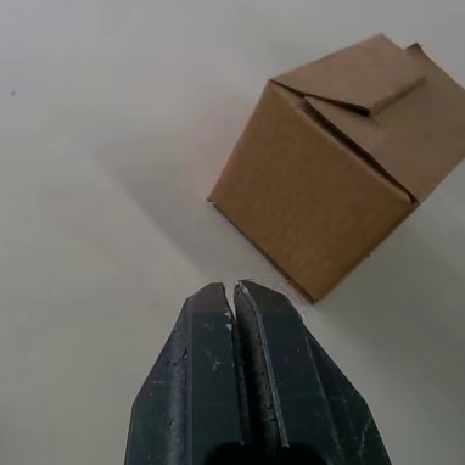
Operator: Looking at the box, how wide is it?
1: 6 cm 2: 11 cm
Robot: 1
